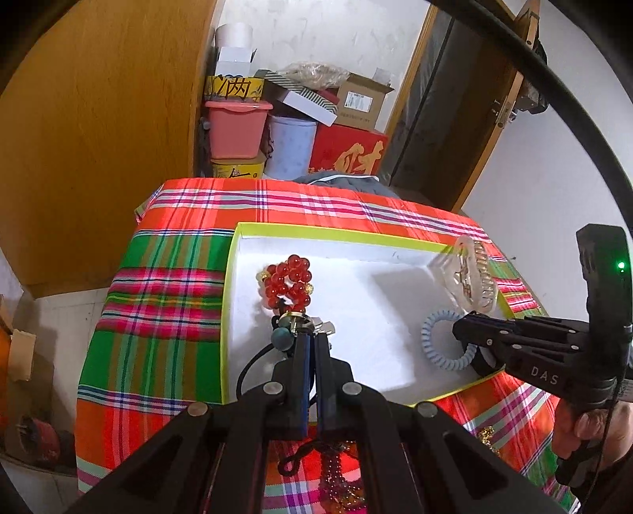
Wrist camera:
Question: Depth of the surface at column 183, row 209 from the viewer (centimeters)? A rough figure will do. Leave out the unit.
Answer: 24

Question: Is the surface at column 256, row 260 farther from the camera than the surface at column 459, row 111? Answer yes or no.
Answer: No.

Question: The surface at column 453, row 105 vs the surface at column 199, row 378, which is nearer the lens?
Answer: surface at column 199, row 378

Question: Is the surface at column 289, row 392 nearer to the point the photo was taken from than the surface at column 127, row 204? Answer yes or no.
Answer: Yes.

